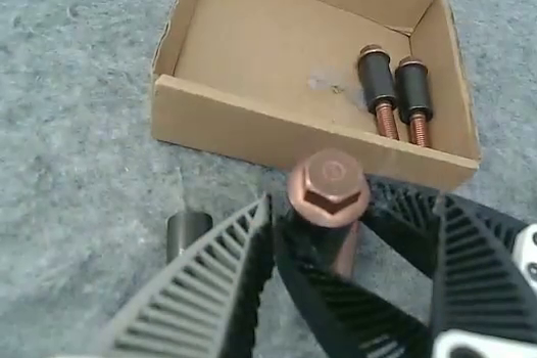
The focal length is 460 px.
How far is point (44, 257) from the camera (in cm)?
17.8
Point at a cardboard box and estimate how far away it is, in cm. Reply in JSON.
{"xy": [300, 1], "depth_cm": 33.2}
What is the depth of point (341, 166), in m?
0.13
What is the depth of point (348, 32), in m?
0.33
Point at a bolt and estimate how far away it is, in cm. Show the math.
Position in the image: (375, 76)
Opposite edges: (364, 95), (393, 90)
Size in the image = √((393 - 364)² + (95 - 90)²) = 29 px
Physical size ≈ 1.8 cm
Depth = focal length · physical size / size in the image = 460 · 1.8 / 29 = 28.6 cm
